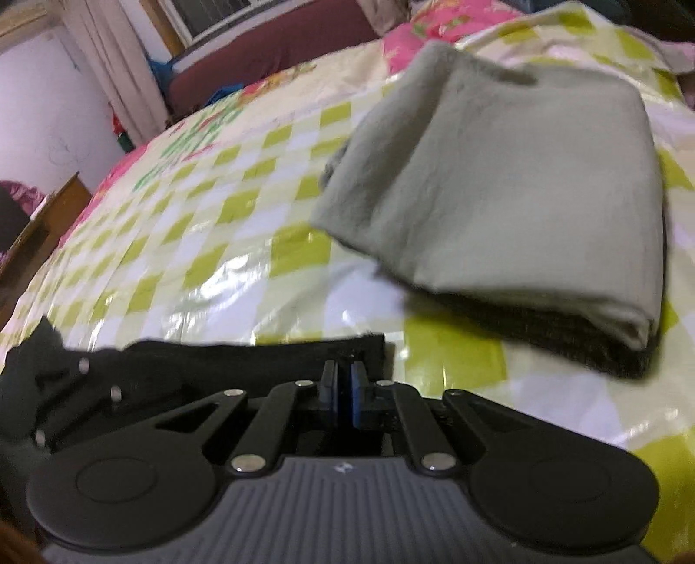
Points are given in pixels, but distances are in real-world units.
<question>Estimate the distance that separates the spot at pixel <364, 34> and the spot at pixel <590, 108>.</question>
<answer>78.4 in</answer>
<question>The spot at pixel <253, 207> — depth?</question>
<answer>12.8 in</answer>
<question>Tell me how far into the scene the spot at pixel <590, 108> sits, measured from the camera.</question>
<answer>4.7 in</answer>
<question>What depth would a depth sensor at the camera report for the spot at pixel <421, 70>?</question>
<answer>6.6 in</answer>
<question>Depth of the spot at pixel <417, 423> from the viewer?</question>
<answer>2.7 in</answer>
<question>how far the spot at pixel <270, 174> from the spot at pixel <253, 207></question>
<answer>2.8 in</answer>
